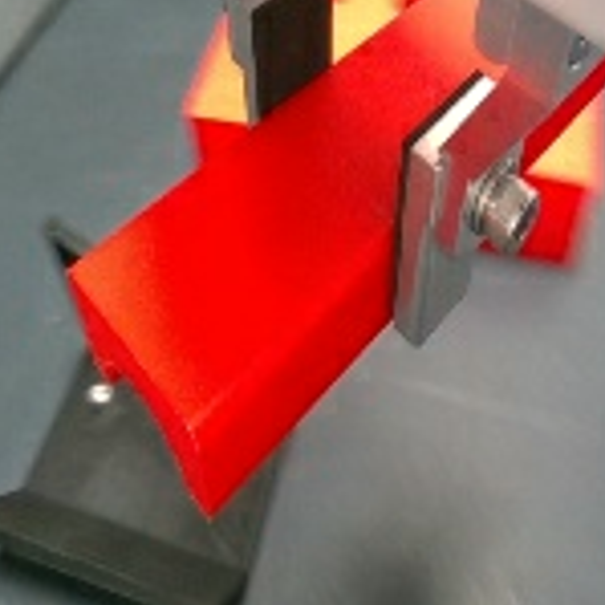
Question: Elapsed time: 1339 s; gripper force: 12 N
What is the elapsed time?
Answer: 1339 s

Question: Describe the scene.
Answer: A glossy red block with a notch in its near end sits between the metal jaws of a gripper. Below it is a dark, tray-like part with a raised edge, and more red or orange pieces are visible behind. Everything is above a plain grey surface.

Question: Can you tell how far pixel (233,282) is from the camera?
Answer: 0.126 m

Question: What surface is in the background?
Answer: A plain, smooth grey surface.

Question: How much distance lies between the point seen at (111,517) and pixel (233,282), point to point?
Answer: 0.206 m

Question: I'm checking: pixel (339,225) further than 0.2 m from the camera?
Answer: nope

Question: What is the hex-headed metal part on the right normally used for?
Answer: It is a bolt, normally used to fasten parts together.

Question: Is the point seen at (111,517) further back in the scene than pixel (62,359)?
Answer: nope

